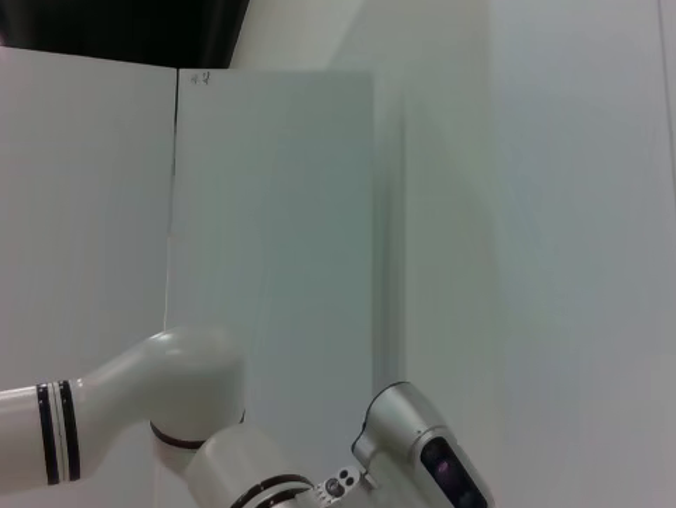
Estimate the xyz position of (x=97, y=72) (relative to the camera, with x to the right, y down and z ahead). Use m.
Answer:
(-0.405, -0.307, 1.459)

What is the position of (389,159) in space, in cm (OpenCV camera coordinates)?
(8.4, -15.6, 138.7)

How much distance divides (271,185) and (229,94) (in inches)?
7.29

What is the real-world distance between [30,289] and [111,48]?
2.803m

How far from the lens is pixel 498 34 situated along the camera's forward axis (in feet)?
3.306

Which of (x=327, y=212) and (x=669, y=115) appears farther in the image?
(x=327, y=212)

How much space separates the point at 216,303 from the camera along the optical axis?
132.7cm

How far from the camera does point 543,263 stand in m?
0.874

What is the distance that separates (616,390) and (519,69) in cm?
39.0

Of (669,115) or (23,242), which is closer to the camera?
(669,115)

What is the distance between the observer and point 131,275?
134.9 centimetres

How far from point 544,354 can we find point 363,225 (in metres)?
0.551

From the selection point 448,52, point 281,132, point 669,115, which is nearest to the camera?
point 669,115

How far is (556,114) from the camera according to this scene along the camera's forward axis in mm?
868

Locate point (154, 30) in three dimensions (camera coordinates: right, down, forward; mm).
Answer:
(-798, -980, 3767)

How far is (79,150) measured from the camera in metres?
1.411

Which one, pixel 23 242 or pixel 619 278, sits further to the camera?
pixel 23 242

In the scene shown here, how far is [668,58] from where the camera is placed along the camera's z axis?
2.292ft

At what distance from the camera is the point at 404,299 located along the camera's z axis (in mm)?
1267

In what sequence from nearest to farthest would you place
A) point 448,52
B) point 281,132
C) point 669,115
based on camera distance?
point 669,115, point 448,52, point 281,132

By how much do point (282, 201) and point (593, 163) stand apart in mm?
676

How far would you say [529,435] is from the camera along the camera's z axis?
88.4cm

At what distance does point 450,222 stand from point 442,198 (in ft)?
0.156
